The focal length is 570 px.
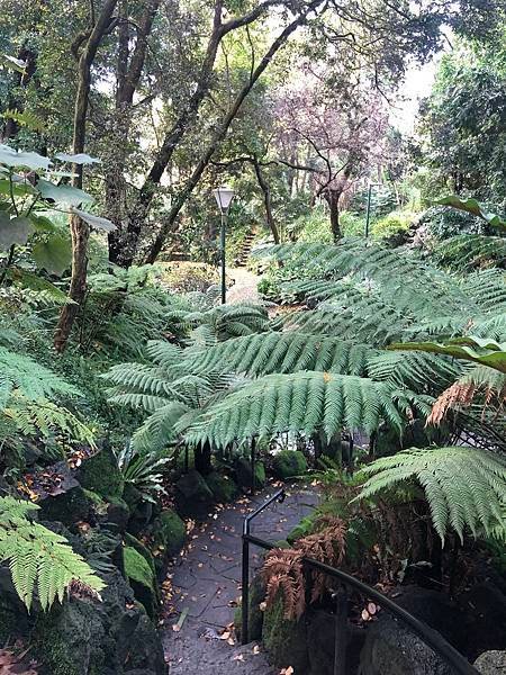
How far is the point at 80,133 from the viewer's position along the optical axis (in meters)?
4.30

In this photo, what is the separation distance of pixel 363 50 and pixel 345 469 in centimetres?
552

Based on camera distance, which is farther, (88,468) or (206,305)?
(206,305)

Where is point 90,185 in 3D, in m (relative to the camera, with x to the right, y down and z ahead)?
(-1.54, -1.45, 5.38)

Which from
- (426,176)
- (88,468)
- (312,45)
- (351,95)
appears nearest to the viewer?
(88,468)

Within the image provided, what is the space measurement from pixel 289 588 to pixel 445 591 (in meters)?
0.62

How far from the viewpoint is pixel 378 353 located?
5.36 feet

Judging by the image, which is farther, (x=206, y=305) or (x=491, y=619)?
(x=206, y=305)

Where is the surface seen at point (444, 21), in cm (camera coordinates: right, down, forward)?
(193, -318, 571)

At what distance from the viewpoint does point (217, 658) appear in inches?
95.1

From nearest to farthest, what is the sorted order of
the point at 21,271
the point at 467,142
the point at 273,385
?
1. the point at 21,271
2. the point at 273,385
3. the point at 467,142

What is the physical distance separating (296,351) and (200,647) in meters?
1.64

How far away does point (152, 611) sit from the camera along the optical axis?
2.66 meters

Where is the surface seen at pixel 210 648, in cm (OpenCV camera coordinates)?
(-19, 139, 253)

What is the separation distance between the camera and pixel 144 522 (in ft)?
10.9

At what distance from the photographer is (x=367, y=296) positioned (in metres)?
1.95

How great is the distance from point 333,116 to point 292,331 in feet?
29.4

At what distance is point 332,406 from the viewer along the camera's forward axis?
1.28 meters

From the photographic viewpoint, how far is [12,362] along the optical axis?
0.94 meters

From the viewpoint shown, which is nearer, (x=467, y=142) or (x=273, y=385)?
(x=273, y=385)

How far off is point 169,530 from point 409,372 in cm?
254

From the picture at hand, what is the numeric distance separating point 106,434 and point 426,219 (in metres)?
9.56

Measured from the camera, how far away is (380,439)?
2.45 meters
